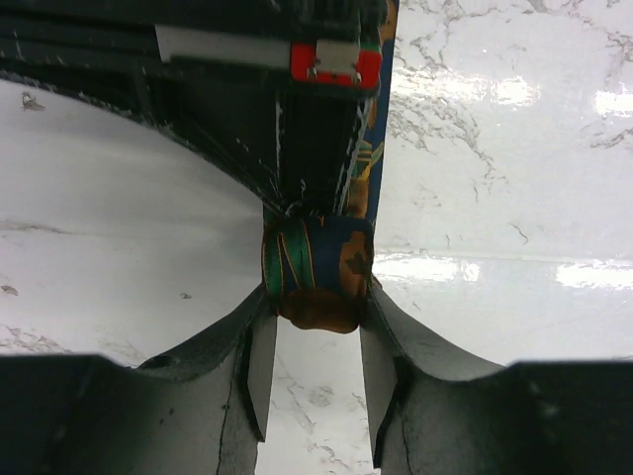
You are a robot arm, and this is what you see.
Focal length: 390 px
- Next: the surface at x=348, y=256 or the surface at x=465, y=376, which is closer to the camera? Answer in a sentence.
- The surface at x=465, y=376 sits closer.
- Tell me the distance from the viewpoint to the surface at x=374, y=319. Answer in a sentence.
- The camera is 106mm from the surface at x=374, y=319.
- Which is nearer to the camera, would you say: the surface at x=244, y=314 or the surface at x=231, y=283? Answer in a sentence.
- The closer one is the surface at x=244, y=314.
